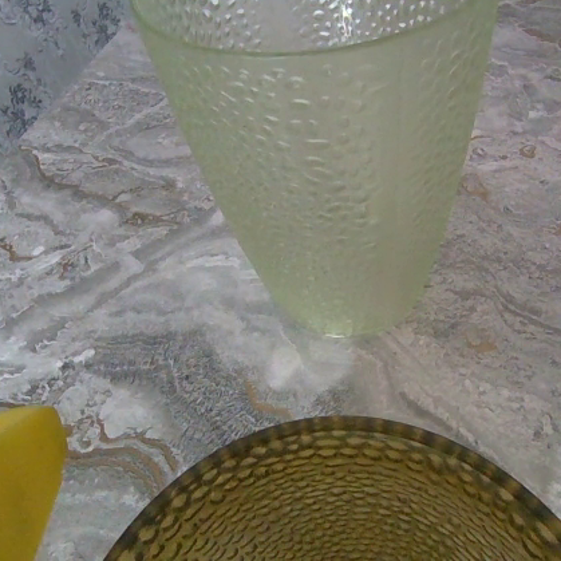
1. The pale green dimpled tumbler @ (323, 119) — how far ahead of the fingertips along the approach axis in inches? Round it. Number only.
1
2. In this camera frame, is the pale green dimpled tumbler @ (323, 119) above or below where the gripper is pointing, i.e. should it move up or down?
up
